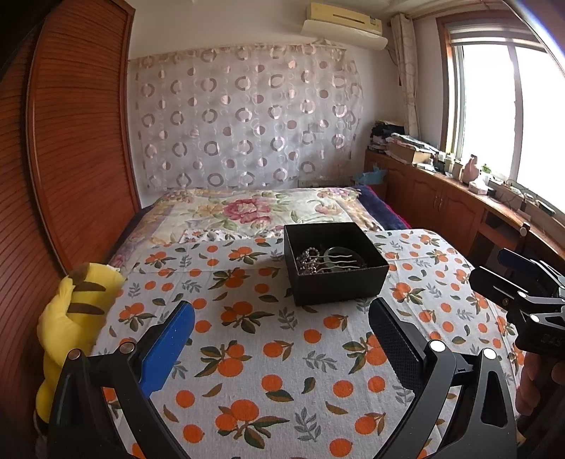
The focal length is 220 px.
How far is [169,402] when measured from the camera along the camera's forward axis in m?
0.153

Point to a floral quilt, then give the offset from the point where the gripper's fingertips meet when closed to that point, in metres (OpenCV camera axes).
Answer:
(254, 208), offset (-0.154, -0.216, 1.079)

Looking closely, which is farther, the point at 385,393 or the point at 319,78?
the point at 319,78

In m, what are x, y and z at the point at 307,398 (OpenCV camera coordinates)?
(0.025, 0.156, 0.173)

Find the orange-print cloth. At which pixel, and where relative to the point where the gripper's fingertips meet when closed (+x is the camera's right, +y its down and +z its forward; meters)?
(268,353), offset (-0.015, 0.091, 0.089)

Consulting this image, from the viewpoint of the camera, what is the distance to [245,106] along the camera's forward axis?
1722 millimetres

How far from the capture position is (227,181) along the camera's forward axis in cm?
207.1

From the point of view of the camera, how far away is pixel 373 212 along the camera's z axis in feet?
3.983

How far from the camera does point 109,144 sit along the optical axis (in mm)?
755

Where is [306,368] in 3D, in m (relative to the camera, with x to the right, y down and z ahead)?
(0.026, 0.137, 0.203)

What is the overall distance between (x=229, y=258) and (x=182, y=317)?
0.281 meters

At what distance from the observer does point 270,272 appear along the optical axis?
1.121 ft

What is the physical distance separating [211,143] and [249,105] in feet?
1.669

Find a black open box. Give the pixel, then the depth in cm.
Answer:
(339, 286), 26.7 cm

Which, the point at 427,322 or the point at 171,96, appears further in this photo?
the point at 171,96

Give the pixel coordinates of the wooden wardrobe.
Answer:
(70, 158)

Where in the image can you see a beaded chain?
(307, 259)

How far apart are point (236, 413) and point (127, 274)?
65.0 cm

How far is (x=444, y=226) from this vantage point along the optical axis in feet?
4.043

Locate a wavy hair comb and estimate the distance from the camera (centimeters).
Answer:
(338, 261), 31.0 centimeters

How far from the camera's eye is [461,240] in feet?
3.558

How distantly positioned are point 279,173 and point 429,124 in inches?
64.42

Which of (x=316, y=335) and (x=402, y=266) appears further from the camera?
(x=402, y=266)
